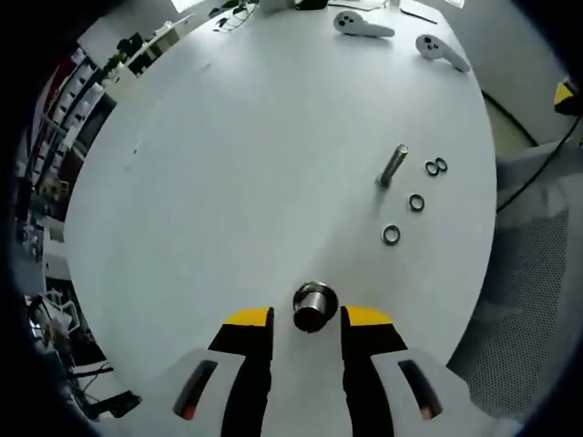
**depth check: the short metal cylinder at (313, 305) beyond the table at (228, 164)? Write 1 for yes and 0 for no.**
0

